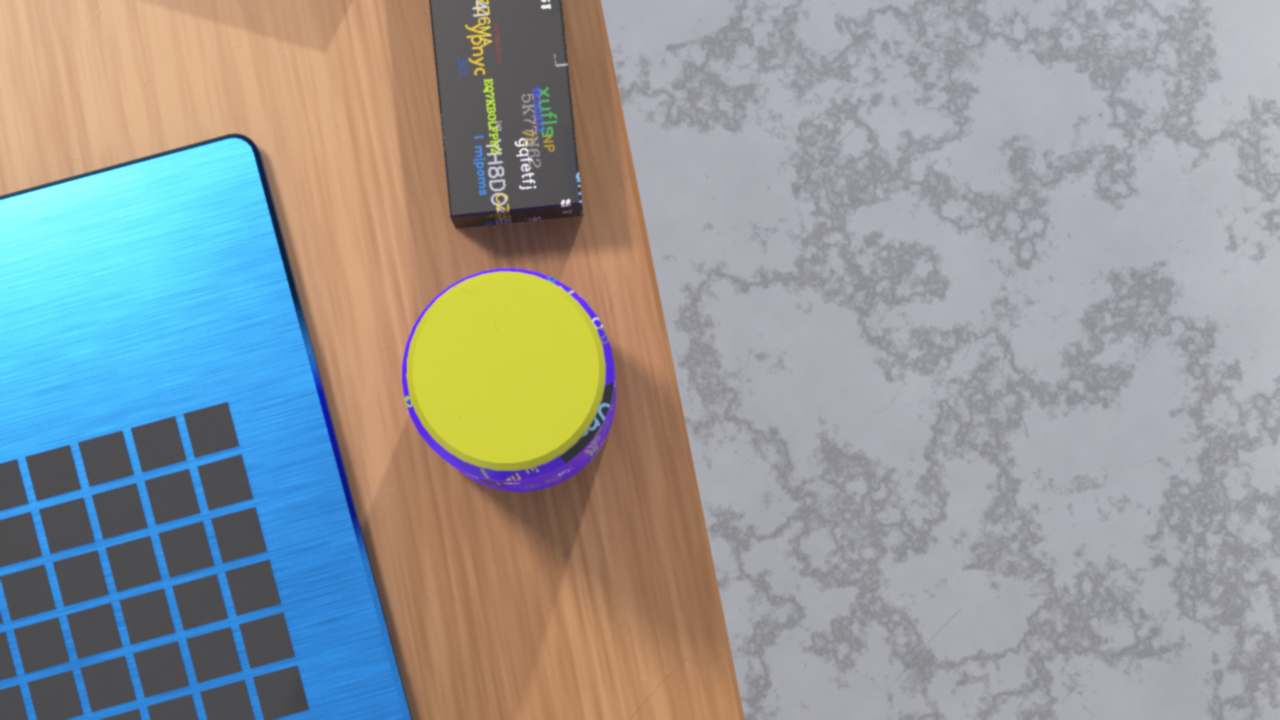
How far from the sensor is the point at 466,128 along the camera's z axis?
120.5 centimetres

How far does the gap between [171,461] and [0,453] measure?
60 mm

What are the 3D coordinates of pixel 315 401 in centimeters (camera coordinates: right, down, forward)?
(-11.3, 1.4, 122.3)

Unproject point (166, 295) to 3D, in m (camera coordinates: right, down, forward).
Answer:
(-0.166, -0.023, 1.226)

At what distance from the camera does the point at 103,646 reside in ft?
3.990

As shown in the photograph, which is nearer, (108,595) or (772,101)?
(108,595)

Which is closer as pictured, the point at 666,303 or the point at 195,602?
the point at 195,602

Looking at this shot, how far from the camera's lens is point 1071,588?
2046 mm

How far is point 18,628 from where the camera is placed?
1.217 m

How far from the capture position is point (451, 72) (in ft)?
3.959

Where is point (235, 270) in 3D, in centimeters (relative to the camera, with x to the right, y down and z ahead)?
(-14.2, -3.1, 122.7)

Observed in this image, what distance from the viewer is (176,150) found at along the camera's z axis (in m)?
1.231

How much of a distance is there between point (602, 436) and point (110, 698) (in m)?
0.197

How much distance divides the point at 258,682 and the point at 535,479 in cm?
14.7

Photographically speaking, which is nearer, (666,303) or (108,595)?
(108,595)

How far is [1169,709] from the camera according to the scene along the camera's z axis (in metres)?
2.041

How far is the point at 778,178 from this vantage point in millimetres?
2063

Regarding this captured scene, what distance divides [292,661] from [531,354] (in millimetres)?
180

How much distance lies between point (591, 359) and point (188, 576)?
0.656 feet

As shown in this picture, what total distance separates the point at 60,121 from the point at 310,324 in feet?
0.377

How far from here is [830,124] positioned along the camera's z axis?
2065mm
